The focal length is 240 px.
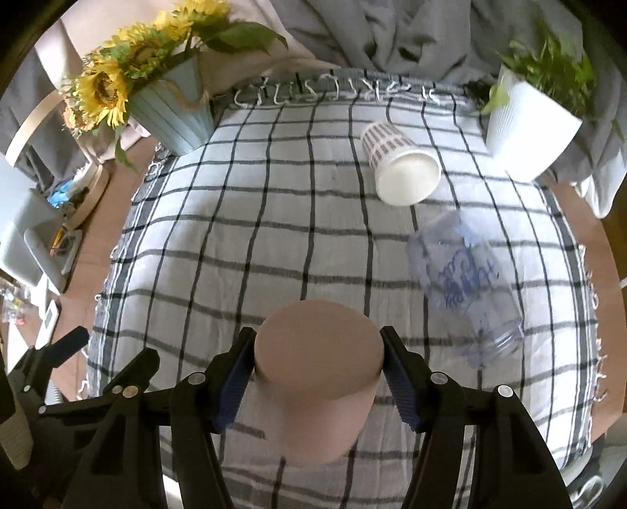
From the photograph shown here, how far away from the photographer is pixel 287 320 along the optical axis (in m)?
0.11

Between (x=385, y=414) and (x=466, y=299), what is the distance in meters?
0.11

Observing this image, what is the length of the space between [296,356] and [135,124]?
0.65 meters

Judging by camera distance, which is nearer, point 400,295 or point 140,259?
point 400,295

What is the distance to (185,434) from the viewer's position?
4.6cm

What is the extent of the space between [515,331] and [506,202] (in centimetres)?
19.9

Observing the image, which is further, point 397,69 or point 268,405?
point 397,69

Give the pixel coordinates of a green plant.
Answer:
(528, 125)

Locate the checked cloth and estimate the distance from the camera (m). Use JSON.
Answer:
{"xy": [255, 243], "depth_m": 0.244}

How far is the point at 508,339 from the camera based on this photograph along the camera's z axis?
125 millimetres

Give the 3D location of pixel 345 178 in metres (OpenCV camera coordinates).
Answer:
(0.035, -0.106, 0.267)

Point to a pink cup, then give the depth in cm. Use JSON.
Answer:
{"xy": [317, 376], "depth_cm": 8.8}

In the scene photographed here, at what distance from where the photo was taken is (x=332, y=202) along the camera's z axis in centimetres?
25.5

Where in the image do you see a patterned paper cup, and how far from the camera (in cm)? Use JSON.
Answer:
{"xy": [399, 165], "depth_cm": 19.9}

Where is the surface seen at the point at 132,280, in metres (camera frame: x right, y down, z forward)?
(-0.238, 0.015, 0.245)

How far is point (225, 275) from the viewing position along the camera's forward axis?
0.23 meters

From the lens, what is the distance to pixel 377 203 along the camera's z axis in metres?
0.25

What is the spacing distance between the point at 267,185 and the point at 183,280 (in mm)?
149

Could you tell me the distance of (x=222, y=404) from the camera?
0.211 ft

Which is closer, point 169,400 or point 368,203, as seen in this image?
point 169,400

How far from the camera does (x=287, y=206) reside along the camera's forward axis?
25.9 cm
